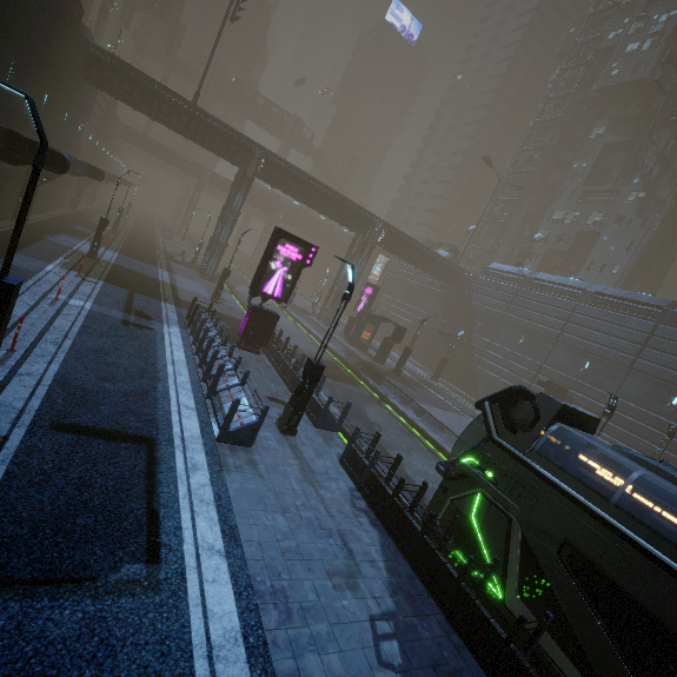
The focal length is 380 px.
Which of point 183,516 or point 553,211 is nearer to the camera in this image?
point 183,516

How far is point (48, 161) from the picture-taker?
1254 cm

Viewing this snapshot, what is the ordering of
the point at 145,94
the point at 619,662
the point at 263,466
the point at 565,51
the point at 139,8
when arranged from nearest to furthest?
1. the point at 619,662
2. the point at 263,466
3. the point at 145,94
4. the point at 139,8
5. the point at 565,51

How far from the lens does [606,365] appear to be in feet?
99.0

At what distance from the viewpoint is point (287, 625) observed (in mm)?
5786

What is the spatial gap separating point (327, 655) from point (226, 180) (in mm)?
69046

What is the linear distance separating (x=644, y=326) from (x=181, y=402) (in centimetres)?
3276

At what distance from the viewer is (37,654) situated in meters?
4.05

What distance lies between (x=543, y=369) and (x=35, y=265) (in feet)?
120

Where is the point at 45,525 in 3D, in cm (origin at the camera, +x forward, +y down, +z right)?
(544, 277, -435)

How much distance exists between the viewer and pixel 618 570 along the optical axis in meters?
6.80

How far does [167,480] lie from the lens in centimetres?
750

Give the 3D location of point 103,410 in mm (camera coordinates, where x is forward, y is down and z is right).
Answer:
(8683, 1686, -5555)

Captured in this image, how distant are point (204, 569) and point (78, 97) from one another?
1328 inches

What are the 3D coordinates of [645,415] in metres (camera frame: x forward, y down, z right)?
(27.13, 5.34, 21.44)

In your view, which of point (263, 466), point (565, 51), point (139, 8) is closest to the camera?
point (263, 466)

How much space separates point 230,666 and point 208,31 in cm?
9891

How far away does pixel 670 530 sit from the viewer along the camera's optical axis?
830cm

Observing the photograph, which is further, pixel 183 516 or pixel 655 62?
pixel 655 62

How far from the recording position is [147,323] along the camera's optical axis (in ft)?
51.6

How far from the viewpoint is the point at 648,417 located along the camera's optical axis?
27.0 metres

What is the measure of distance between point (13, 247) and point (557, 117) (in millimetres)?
68340

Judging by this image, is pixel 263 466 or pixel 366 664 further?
pixel 263 466
